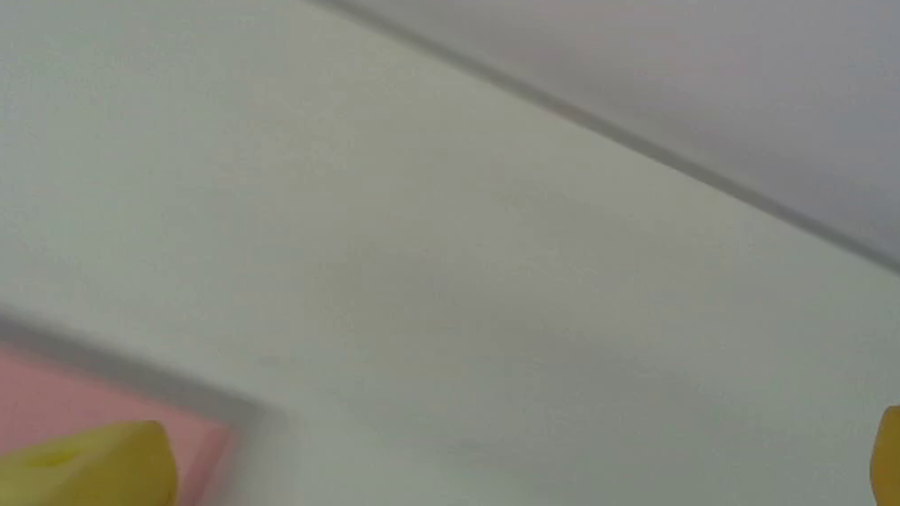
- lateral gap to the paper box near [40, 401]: 20.4 cm left
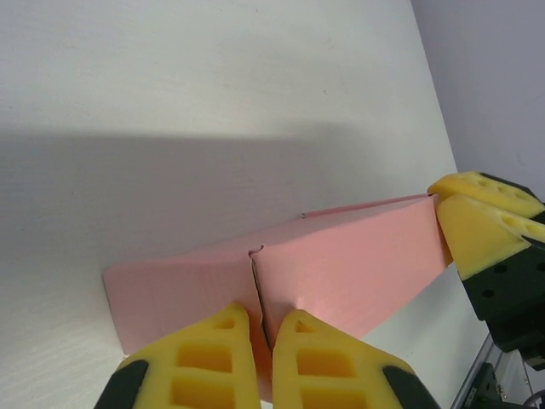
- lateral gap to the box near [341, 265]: 2.2 cm right
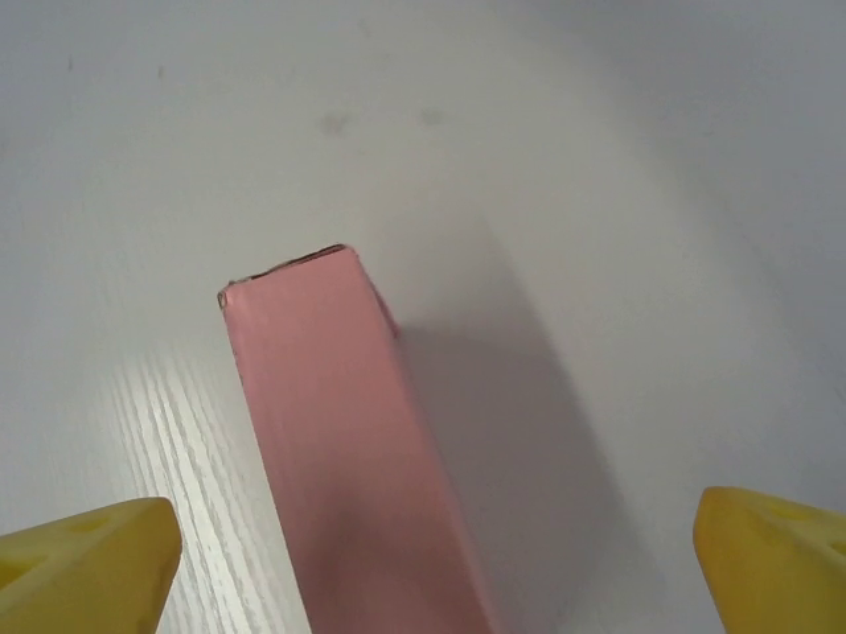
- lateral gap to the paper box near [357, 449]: 1.8 cm left
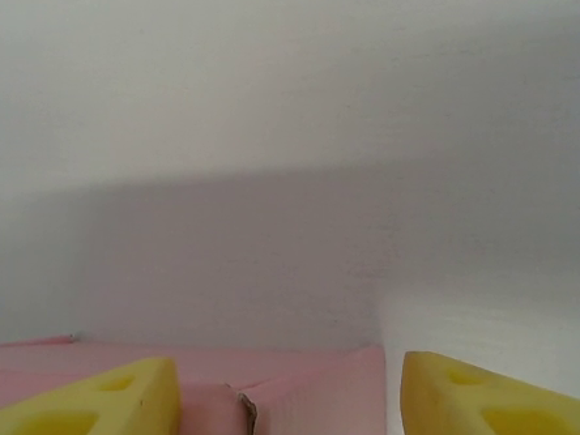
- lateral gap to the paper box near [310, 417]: 0.6 cm right
